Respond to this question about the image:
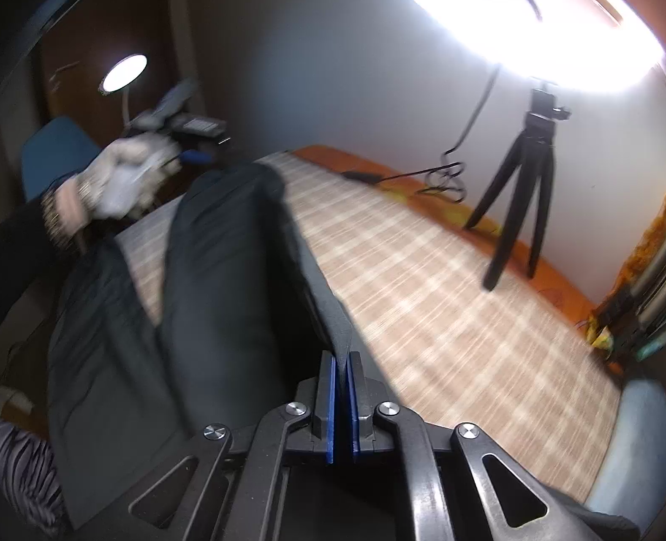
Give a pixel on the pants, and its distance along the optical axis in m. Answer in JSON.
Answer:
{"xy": [215, 284], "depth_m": 0.243}

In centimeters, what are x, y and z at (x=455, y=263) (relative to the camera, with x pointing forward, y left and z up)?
(25.5, -12.9, 0.8)

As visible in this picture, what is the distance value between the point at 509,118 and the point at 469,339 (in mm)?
250

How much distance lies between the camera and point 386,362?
0.614 ft

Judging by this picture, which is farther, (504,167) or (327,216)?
(327,216)

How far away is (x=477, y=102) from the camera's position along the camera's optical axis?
0.751 feet

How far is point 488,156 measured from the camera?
0.26 metres

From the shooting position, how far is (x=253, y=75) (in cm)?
59.4

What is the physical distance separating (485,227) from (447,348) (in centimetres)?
18.8

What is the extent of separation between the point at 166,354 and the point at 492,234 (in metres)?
0.38

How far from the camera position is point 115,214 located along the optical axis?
0.22 metres

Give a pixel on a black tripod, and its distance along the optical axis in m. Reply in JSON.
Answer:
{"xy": [523, 178], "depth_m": 0.179}

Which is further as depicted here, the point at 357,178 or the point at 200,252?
the point at 357,178

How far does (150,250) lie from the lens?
321 mm

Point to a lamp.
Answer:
(124, 72)

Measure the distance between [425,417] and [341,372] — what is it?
98mm

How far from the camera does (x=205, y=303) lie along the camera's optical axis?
8.81 inches

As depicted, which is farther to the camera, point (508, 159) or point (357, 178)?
point (357, 178)

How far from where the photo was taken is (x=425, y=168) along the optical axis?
1.155 feet

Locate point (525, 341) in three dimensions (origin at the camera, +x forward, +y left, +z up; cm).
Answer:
(18.5, -17.6, -6.2)
